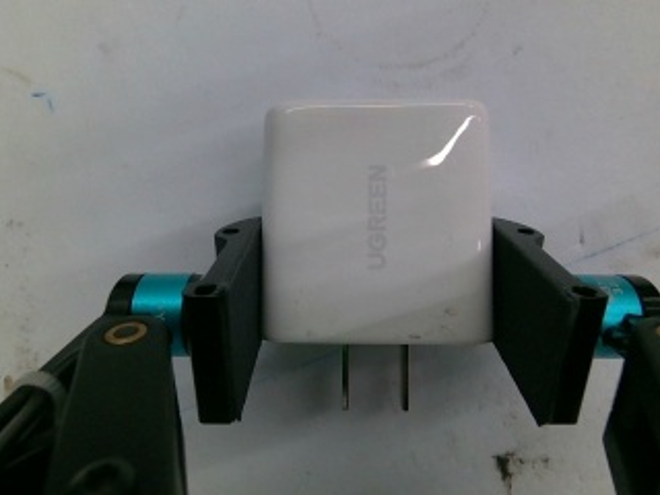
[request] distance camera point (x=118, y=240)
A rough figure will do.
[reply] Depth: 12cm.
[request] Point (x=75, y=54) is how far from point (x=248, y=145)? A rough figure will do.
[reply] Around 6cm, point to point.
[request] closest to cam between point (x=248, y=145) and point (x=355, y=215)?
[reply] That would be point (x=355, y=215).
[request] distance from point (x=75, y=163) to point (x=355, y=215)? A rough figure will do.
[reply] It comes to 9cm.
[request] How far away does point (x=621, y=62) sit from the point where this was shot? A rough figure will do.
[reply] Estimated at 11cm.
